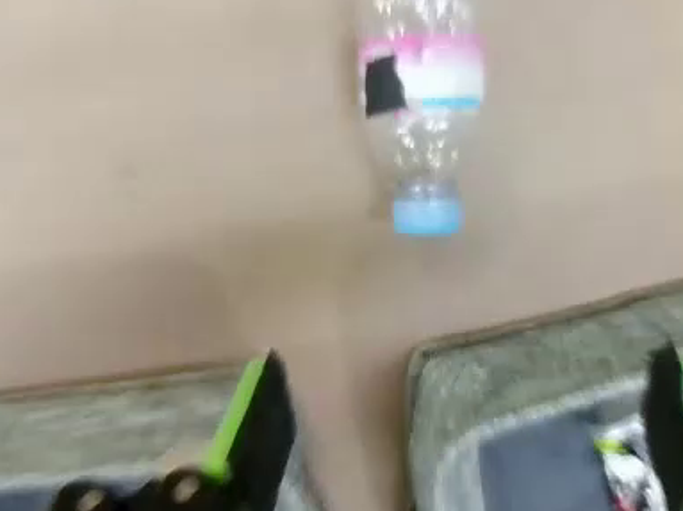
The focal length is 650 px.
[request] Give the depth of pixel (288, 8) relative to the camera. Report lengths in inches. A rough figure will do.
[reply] About 12in.
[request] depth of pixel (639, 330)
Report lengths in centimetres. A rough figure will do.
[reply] About 30cm.
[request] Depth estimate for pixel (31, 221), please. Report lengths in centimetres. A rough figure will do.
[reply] About 31cm.
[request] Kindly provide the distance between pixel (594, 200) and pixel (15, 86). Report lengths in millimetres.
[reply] About 311mm.
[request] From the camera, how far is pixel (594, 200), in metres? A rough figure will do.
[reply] About 0.33m.
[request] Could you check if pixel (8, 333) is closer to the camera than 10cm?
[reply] No.
